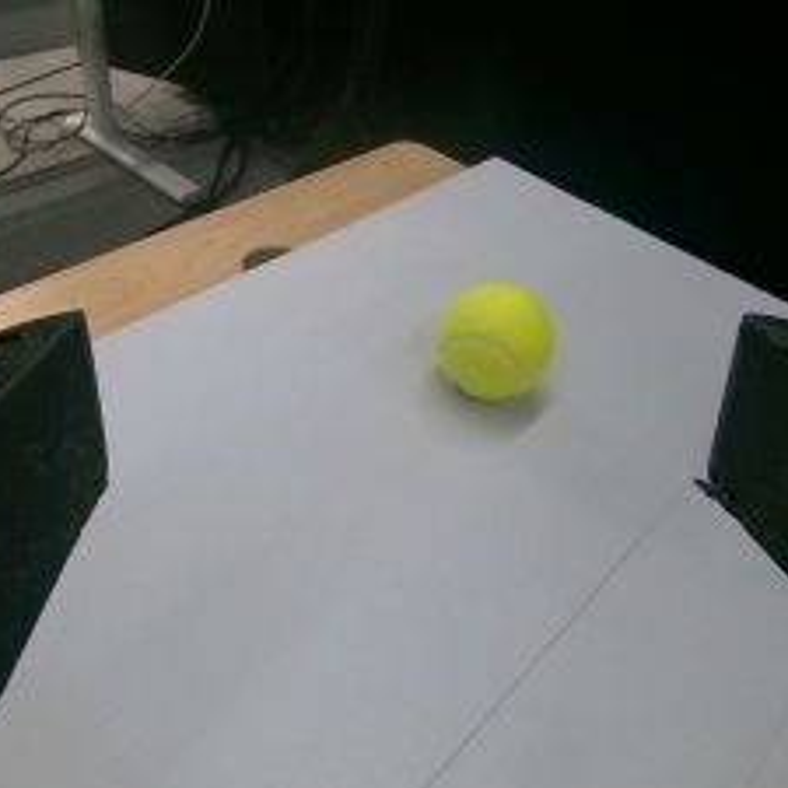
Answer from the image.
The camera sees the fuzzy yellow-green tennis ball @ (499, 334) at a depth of 16.0 inches.
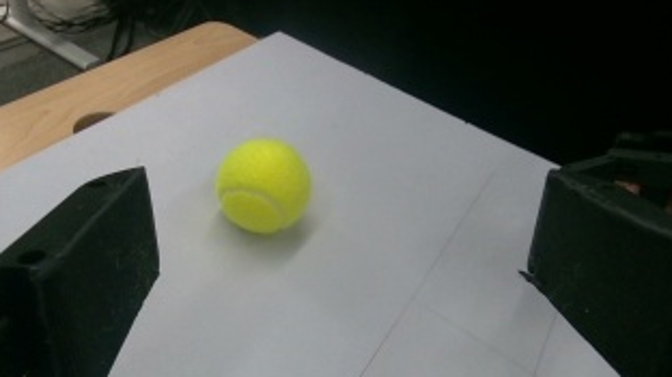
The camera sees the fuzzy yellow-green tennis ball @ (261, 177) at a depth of 11.9 inches.
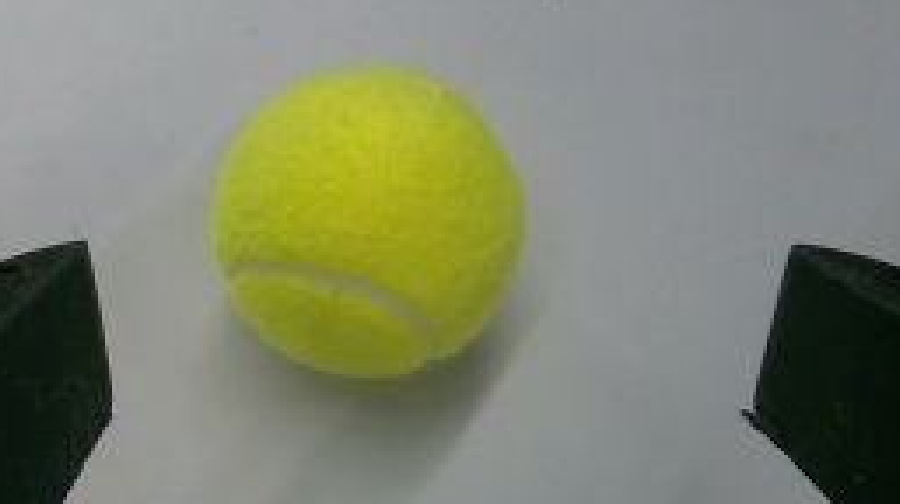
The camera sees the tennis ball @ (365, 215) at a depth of 5.3 inches.
